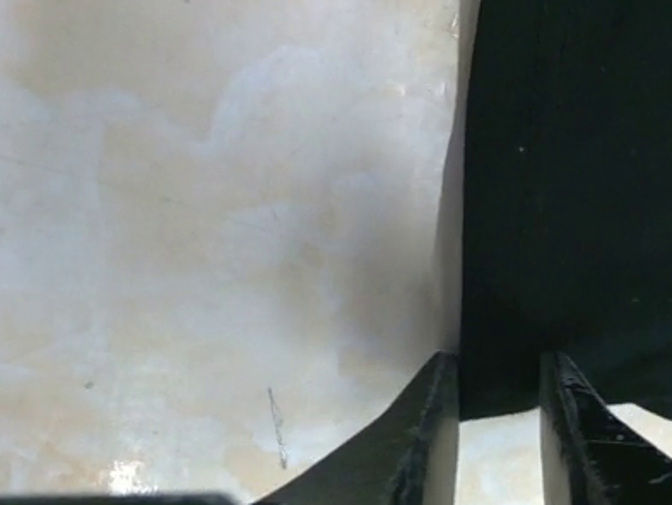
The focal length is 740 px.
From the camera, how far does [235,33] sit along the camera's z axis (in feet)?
0.380

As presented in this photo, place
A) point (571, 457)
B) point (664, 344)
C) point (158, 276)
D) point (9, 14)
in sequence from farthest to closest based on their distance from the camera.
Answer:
point (664, 344) → point (158, 276) → point (9, 14) → point (571, 457)

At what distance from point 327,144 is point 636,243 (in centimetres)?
6.8

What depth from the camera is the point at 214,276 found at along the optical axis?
0.133 metres

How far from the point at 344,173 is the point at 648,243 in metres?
0.067

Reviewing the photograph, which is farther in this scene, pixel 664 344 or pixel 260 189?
pixel 664 344

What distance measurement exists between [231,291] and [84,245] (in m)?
0.024

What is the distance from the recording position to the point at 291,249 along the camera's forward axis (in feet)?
0.436

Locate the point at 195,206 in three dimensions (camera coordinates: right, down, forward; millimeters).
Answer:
(-22, -8, 127)

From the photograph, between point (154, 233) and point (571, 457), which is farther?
point (154, 233)

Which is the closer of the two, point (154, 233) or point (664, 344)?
point (154, 233)

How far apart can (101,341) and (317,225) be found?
0.134 ft

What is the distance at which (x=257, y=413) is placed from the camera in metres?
0.147

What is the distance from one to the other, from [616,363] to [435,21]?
0.086 metres

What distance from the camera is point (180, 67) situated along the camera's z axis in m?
0.117

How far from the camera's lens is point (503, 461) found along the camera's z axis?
16.3cm

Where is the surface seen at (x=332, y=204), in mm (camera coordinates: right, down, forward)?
(0, -8, 130)

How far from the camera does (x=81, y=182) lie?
0.122 metres

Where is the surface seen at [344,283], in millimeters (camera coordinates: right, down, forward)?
(2, 6, 137)

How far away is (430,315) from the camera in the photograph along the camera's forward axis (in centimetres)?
14.4

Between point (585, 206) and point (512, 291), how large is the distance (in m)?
0.022

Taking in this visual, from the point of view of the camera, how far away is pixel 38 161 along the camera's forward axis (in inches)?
4.73

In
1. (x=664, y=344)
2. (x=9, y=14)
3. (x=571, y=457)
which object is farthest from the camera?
(x=664, y=344)
